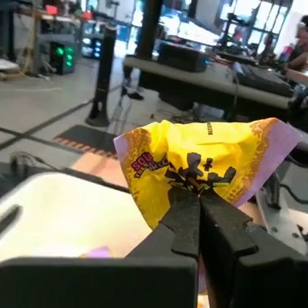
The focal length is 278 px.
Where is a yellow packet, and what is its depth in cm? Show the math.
Pixel: (196, 167)
Endpoints: (127, 182), (298, 138)
Apparent size = √((298 − 127)² + (182 − 138)²) = 177 px
True size ≈ 6.7 cm
Depth = focal length × true size ÷ apparent size = 278 × 6.7 ÷ 177 = 10.5 cm
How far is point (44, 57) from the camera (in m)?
4.00
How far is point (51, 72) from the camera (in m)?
4.16
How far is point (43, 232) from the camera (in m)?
0.25
